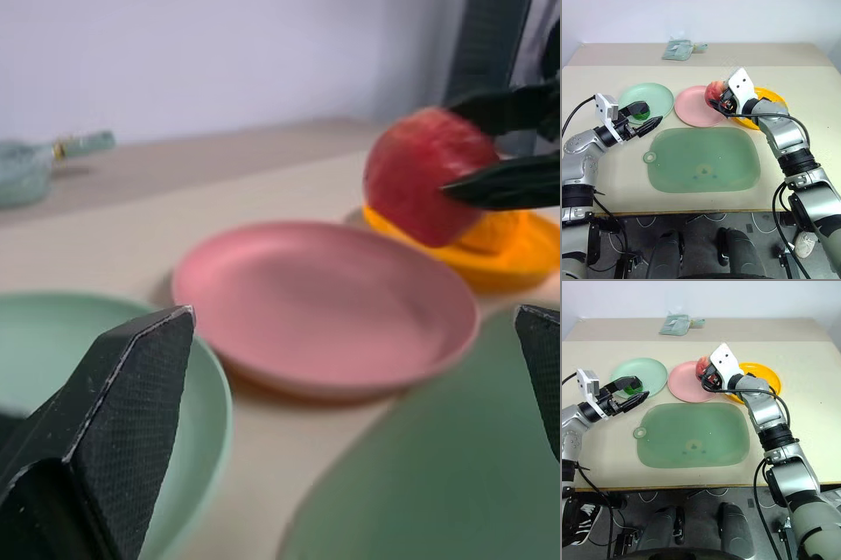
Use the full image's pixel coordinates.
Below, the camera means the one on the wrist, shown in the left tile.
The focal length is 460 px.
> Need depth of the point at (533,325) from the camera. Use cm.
8.9 centimetres
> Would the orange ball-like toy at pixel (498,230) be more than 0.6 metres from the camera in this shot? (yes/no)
no
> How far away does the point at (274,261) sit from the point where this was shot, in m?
0.343 metres
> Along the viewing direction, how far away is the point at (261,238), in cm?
35.2 centimetres
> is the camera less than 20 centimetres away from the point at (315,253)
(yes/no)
no
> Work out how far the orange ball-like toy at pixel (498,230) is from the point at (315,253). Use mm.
163 millimetres
